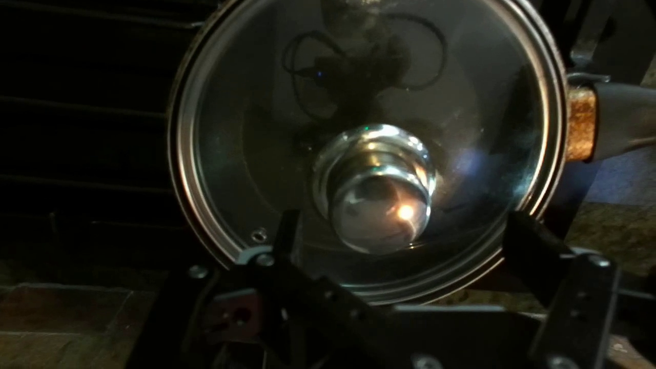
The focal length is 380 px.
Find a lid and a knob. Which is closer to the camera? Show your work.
Lid: pixel (370, 113), depth ≈ 19.6 cm
Knob: pixel (374, 172), depth ≈ 15.0 cm
Compare the depths: 15.0 < 19.6
Closer to the camera: knob
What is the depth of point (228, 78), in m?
0.177
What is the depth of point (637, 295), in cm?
10.9
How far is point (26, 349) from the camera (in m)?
0.292
